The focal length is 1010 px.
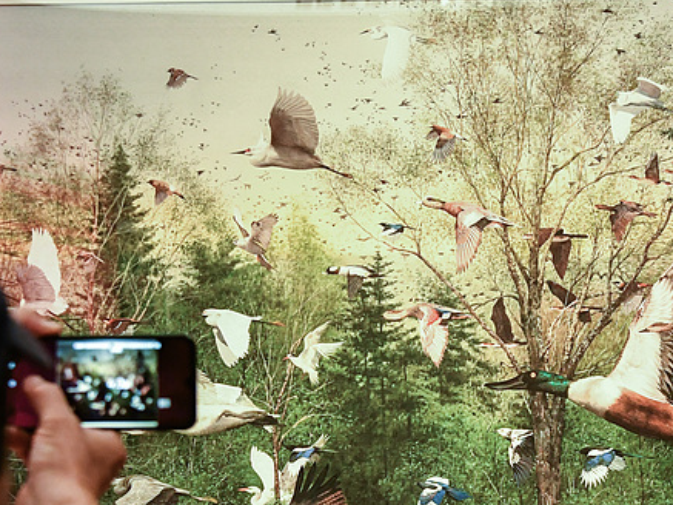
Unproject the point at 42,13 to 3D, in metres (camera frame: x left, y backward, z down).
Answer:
(0.42, -1.51, -0.34)

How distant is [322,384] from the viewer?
1427 millimetres

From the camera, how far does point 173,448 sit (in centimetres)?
143

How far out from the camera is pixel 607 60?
145 cm

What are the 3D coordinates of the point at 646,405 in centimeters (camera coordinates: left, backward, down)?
(-43, -139, 21)

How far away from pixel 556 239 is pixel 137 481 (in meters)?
0.69

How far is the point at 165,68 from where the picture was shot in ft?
4.88

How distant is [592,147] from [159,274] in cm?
64

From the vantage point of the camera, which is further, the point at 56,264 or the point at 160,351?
the point at 56,264

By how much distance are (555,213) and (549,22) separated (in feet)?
0.88

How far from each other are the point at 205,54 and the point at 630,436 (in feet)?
2.67

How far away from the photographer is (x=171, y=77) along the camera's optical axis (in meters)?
1.49

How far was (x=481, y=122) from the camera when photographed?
1.45 m

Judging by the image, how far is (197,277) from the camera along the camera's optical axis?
4.78 ft

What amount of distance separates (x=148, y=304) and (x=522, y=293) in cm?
53

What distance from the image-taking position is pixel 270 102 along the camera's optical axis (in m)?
1.48

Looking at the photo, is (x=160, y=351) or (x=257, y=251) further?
(x=257, y=251)

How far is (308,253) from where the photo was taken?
4.77 feet

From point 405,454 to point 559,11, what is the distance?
66 cm

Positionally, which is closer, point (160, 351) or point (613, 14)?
point (160, 351)

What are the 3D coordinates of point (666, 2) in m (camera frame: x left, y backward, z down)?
(-0.47, -1.45, -0.35)
